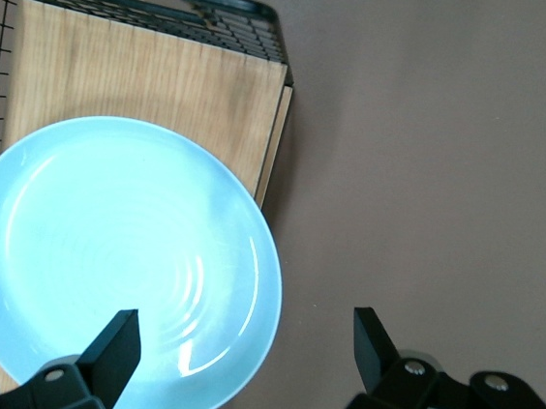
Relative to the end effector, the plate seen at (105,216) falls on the left.
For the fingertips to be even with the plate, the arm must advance 5.1 centimetres.
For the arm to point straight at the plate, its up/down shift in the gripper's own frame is 3.3 centimetres up.
